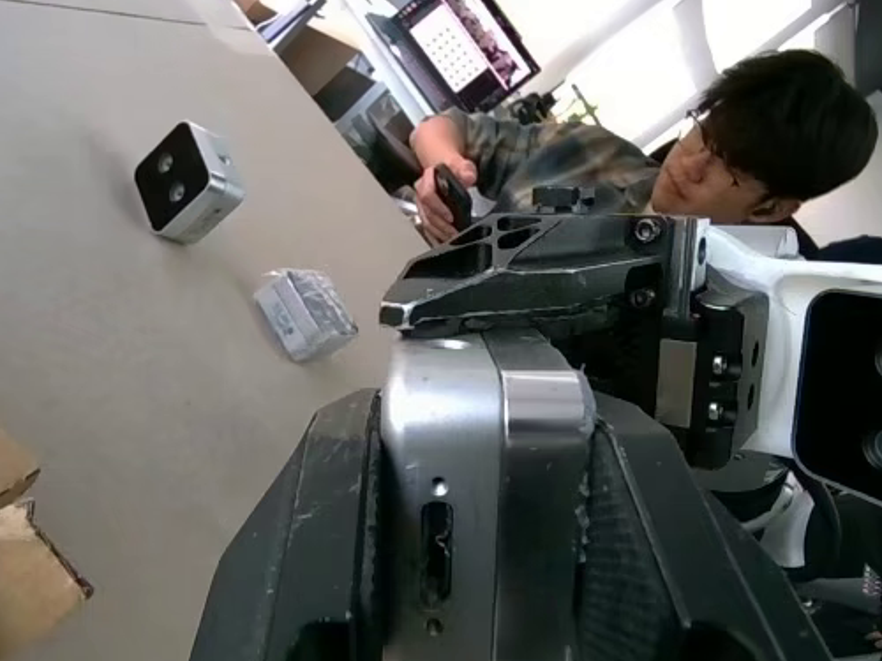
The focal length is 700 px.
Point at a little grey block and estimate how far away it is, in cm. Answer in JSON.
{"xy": [304, 314], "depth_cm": 33.3}
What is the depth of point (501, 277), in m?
0.104
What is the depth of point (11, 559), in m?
0.129
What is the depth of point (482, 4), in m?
1.400
